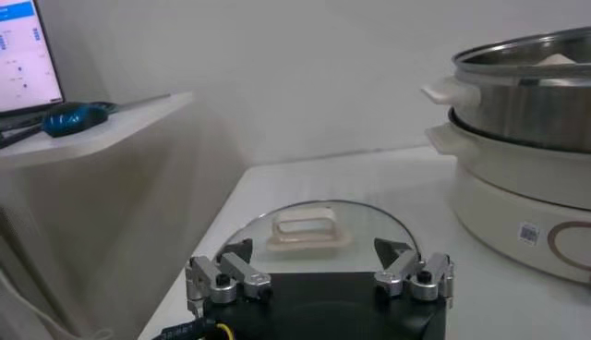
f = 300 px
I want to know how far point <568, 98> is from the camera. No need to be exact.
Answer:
The distance between the lens and point <568, 98> is 9 in.
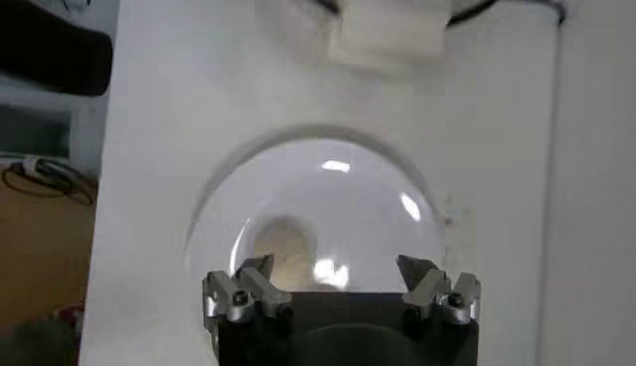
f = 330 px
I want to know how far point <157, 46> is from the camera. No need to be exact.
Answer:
The distance between the lens and point <157, 46> is 15 in.
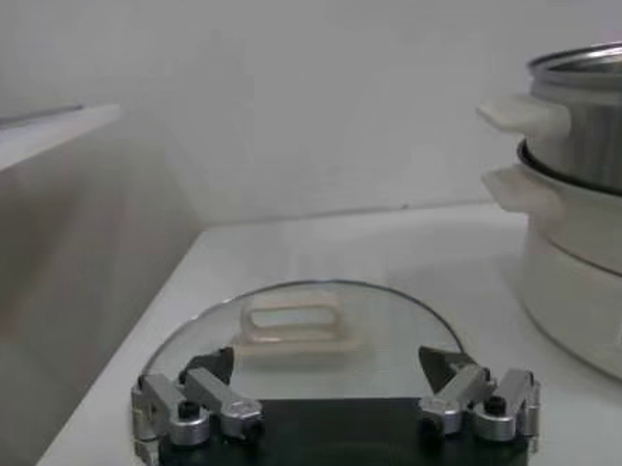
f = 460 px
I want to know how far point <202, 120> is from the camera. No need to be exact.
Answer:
The distance between the lens and point <202, 120> is 27 in.
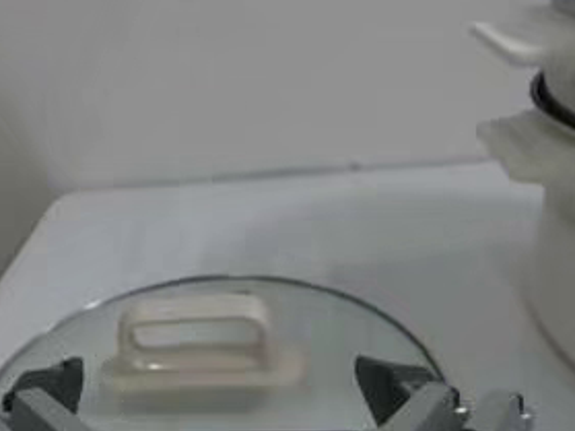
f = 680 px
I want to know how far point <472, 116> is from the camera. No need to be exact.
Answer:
The distance between the lens and point <472, 116> is 28 in.
